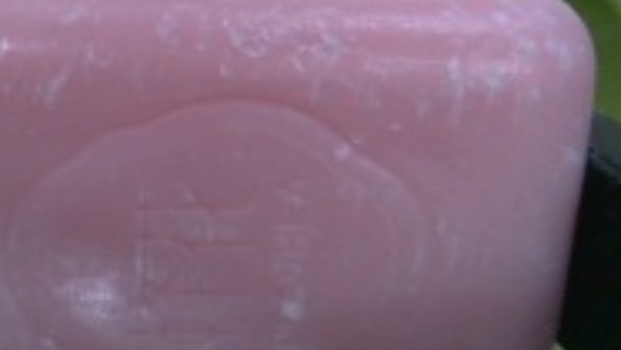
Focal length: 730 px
### Give a pixel on a pink soap bar, and its distance along the optical axis in millimeters. If something is missing from the image, reply "NOT_FOUND".
(215,225), 70 mm

### The point at (442,291) from the point at (532,88), distance? Use a full sentence.
The Euclidean distance from the point at (442,291) to the point at (532,88) measures 22 mm.

### Work out how far the point at (15,188) is from the camera's viewpoint. Use a full sentence.
Along the camera's viewing axis, the point at (15,188) is 65 mm out.

